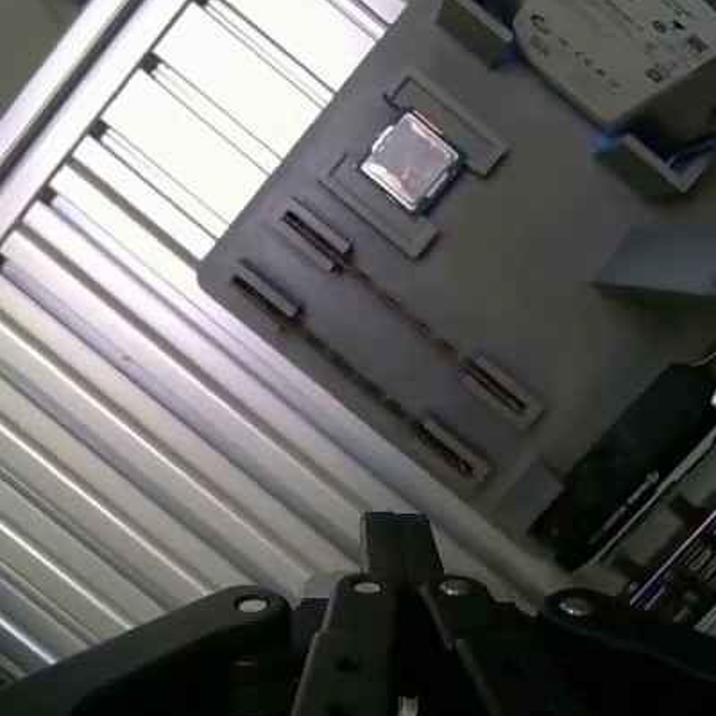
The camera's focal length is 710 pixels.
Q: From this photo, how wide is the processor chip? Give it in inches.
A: Looks like 1.4 inches.
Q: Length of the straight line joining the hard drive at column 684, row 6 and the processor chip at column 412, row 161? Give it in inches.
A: Around 5.0 inches.
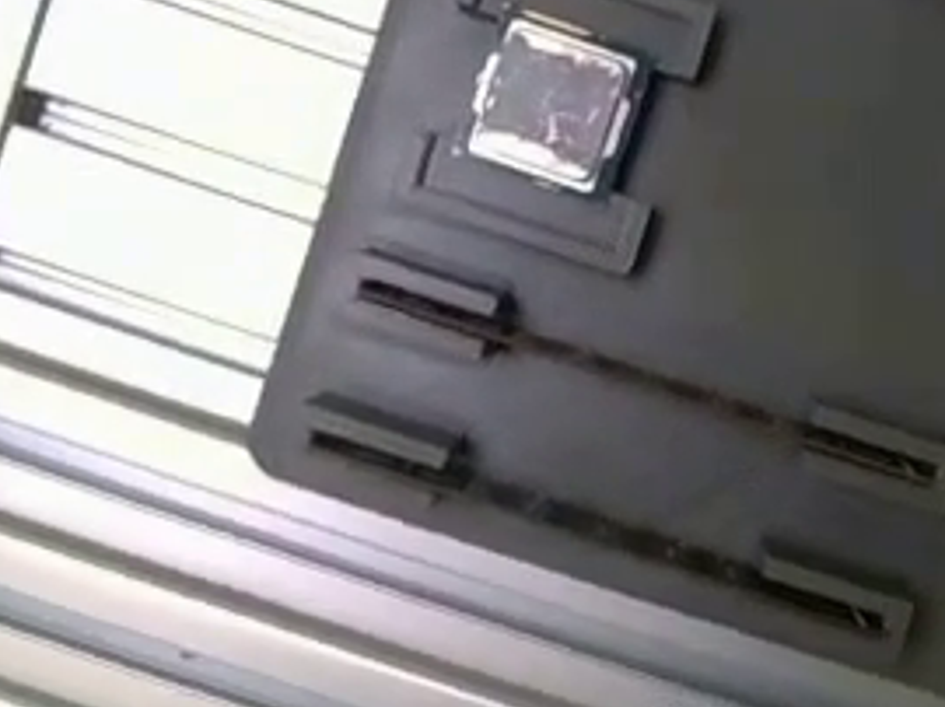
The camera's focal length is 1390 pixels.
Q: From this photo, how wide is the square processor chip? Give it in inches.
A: Looks like 1.4 inches.
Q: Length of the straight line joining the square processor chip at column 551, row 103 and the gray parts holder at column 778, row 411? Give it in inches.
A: Around 3.5 inches.
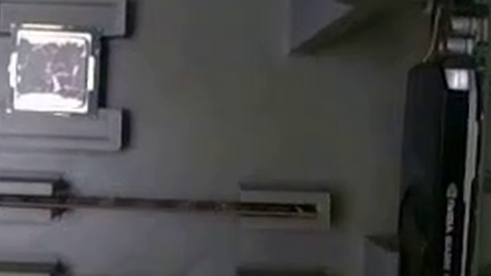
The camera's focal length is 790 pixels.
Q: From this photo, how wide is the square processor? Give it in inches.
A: Looks like 1.4 inches.
